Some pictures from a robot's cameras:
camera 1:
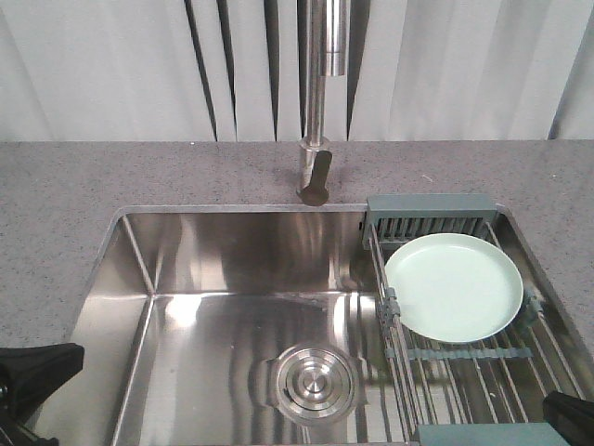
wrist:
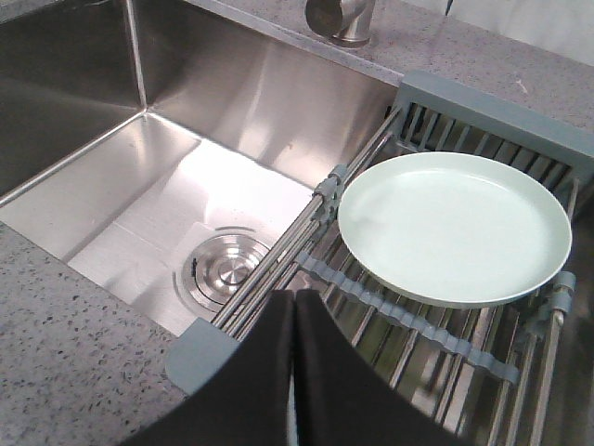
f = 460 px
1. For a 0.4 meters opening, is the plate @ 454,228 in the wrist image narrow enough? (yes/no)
Yes.
